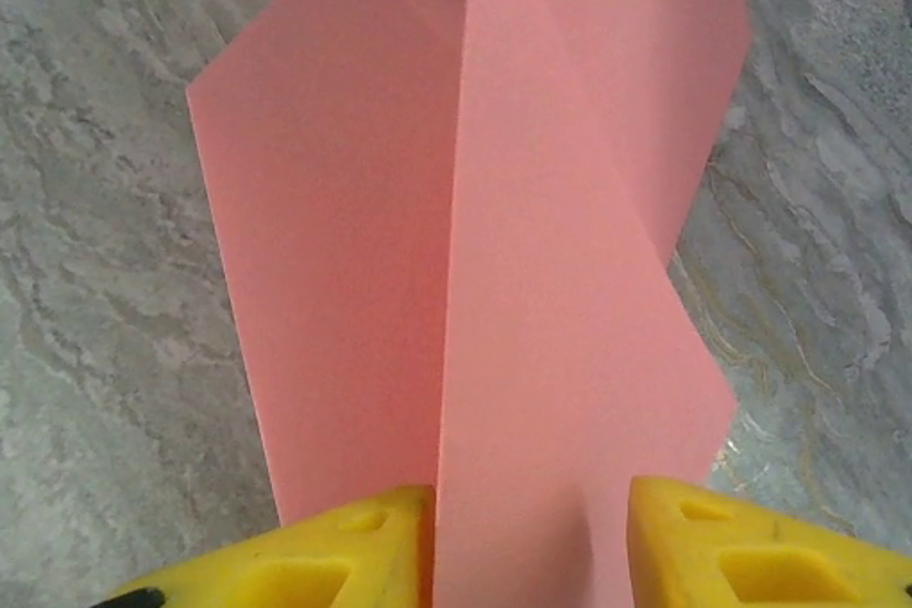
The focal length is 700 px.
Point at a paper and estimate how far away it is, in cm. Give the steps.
Pixel: (376, 143)
Edge pixels: (222, 250), (671, 250)
Span in pixels = 671 − 222 = 449 px
Real span ≈ 8.7 cm
Distance = focal length × real span ÷ span in pixels = 700 × 8.7 ÷ 449 = 13.6 cm
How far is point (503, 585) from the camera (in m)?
0.089
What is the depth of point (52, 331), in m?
0.104
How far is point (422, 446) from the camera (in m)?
0.113
